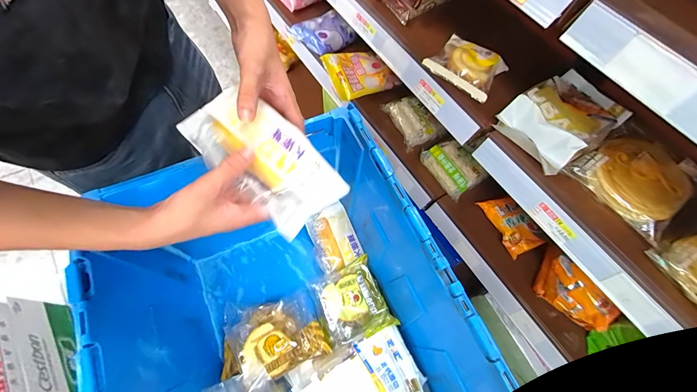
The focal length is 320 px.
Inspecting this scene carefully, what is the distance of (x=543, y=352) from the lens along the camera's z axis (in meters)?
0.663

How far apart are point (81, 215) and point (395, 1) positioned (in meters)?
0.620

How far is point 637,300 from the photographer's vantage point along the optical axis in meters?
0.428

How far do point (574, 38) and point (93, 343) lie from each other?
0.607 m

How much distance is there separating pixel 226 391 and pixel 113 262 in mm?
256

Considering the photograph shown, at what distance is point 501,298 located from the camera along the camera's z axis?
0.707 m

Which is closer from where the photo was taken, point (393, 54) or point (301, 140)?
point (301, 140)

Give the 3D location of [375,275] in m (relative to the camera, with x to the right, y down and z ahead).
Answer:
(0.053, 0.154, 0.613)

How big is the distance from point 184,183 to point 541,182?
0.528 m

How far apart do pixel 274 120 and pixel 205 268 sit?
45.4 cm

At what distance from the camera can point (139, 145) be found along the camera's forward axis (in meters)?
0.463

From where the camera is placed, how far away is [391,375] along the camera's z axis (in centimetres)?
50.6

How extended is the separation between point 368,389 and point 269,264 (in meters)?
0.313

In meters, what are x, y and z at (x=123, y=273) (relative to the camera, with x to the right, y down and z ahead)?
(-0.307, 0.105, 0.431)

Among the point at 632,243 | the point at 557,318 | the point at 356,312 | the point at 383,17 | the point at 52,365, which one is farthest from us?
the point at 52,365

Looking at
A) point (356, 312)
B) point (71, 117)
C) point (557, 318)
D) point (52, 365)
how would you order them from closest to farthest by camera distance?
point (71, 117) < point (356, 312) < point (557, 318) < point (52, 365)

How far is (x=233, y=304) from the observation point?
0.629 m

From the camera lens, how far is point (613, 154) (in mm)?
480

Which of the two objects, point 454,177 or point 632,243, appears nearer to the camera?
point 632,243

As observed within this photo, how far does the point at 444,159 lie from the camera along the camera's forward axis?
76.5 centimetres

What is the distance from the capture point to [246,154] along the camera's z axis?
320mm

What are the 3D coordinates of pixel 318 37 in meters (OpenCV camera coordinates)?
(-0.089, -0.470, 0.935)

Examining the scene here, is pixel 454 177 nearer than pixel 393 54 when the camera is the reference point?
No
